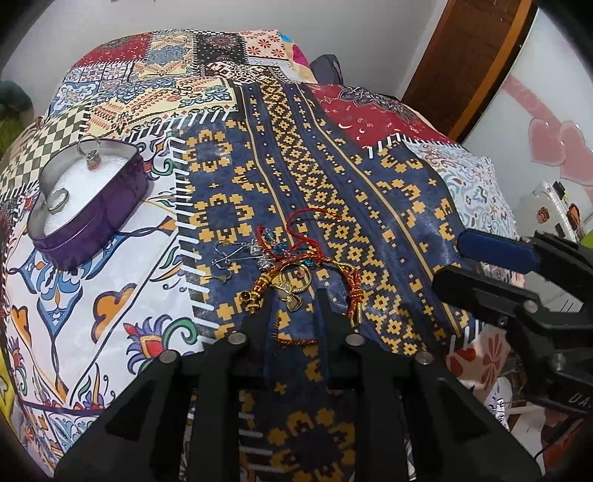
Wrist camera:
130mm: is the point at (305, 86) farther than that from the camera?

yep

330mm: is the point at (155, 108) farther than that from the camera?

nope

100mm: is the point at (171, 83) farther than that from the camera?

yep

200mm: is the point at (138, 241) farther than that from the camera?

nope

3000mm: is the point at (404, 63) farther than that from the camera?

nope

